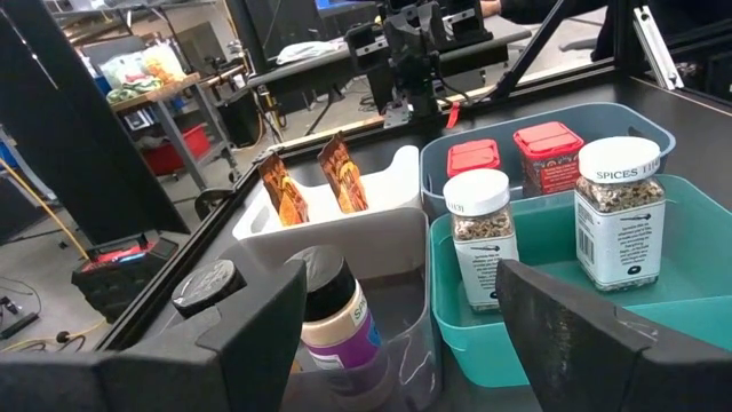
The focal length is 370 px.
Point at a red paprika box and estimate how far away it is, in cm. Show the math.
Pixel: (474, 155)
Edges: (447, 162), (498, 152)
Apparent span = √((498 - 447)² + (162 - 152)²) = 52 px
True span ≈ 4.8 cm
Distance = focal length × true span / apparent span = 370 × 4.8 / 52 = 34.2 cm
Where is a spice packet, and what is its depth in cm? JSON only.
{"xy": [341, 172], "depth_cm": 39.3}
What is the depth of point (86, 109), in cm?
238.7
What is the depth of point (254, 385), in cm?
7.1
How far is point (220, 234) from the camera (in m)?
0.596
